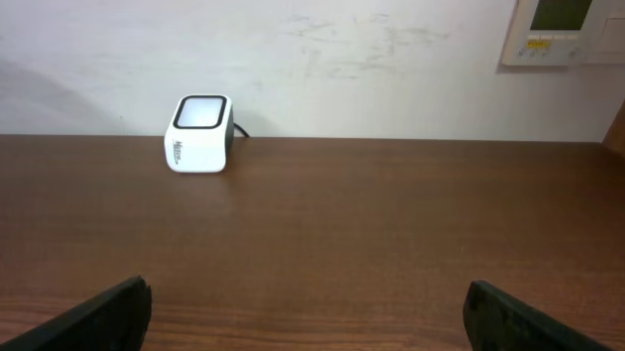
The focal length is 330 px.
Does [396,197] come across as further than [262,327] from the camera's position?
Yes

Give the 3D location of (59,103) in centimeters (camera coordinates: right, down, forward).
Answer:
(-47.0, -13.4, 59.3)

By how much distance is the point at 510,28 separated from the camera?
525mm

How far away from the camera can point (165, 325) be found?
27.0 centimetres

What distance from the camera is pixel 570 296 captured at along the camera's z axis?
1.012 feet

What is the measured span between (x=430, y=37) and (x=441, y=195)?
10.40 inches

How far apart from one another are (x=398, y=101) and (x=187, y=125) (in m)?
0.363

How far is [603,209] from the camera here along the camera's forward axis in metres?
0.437

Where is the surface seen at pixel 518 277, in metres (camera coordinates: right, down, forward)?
(0.205, 0.102, 0.327)

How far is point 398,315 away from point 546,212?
28.1cm

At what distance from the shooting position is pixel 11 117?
1.993ft

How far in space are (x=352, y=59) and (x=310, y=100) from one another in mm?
102

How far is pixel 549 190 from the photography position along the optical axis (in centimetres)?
47.8

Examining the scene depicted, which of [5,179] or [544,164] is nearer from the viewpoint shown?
[5,179]

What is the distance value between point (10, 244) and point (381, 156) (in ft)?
1.667

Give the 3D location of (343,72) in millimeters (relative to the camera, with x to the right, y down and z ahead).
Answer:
(54, -178, 565)

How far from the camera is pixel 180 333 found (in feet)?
0.870

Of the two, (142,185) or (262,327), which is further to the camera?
(142,185)

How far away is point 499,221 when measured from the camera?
40.9cm

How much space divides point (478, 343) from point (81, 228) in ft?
1.416

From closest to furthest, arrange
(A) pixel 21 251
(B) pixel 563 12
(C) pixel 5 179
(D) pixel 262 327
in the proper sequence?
(D) pixel 262 327
(A) pixel 21 251
(C) pixel 5 179
(B) pixel 563 12

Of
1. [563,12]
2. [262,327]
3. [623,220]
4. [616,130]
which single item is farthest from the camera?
[616,130]

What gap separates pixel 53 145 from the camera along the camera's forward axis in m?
0.578
